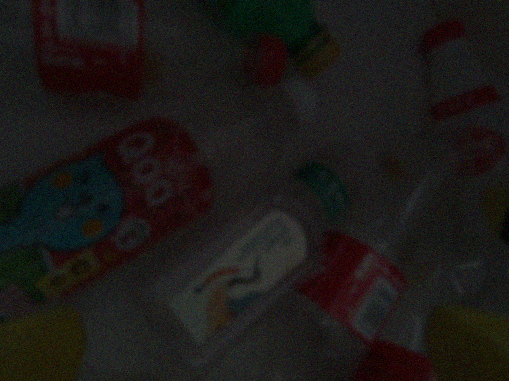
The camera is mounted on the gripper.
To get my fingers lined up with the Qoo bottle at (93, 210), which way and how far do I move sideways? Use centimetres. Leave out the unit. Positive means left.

6.8

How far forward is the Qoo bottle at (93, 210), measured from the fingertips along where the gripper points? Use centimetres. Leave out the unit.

6.5

